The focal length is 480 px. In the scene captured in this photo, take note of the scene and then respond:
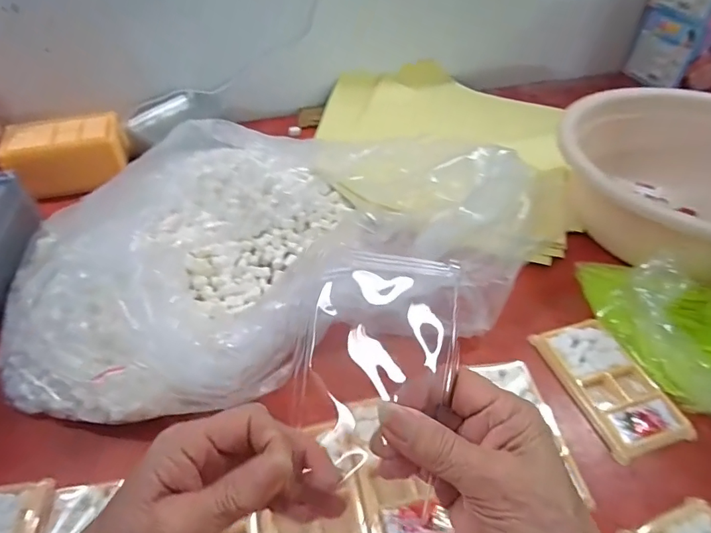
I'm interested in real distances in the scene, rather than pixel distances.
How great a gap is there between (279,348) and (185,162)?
0.884ft

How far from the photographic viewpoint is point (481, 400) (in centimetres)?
23.6

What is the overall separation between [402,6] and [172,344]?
3.158 feet

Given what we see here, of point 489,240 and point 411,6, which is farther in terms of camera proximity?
point 411,6

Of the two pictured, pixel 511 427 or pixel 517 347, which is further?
pixel 517 347

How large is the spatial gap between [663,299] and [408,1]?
35.05 inches

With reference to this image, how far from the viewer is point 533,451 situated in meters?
0.215

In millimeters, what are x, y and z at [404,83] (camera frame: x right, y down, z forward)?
(91, -336, 874)

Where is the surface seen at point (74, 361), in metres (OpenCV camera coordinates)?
(-0.244, 0.083, 0.413)

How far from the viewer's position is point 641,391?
44.6 centimetres

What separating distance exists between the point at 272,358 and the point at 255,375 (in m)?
0.024

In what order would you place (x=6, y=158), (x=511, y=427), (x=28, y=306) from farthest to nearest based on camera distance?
1. (x=6, y=158)
2. (x=28, y=306)
3. (x=511, y=427)

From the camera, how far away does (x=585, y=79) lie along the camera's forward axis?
3.395 feet

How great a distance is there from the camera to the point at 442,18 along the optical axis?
1.091 meters

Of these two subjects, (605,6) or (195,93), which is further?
(605,6)

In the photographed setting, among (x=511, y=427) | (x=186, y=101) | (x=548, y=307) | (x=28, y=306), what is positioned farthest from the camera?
(x=186, y=101)

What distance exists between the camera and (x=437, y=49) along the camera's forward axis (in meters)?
1.123

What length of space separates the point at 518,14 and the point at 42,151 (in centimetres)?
95.8

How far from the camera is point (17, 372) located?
0.436 metres

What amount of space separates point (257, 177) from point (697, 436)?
52.7 cm

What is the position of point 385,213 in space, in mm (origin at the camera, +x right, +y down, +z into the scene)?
(33, -57, 517)

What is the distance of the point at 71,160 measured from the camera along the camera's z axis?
64.8cm

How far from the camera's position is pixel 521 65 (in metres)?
1.084
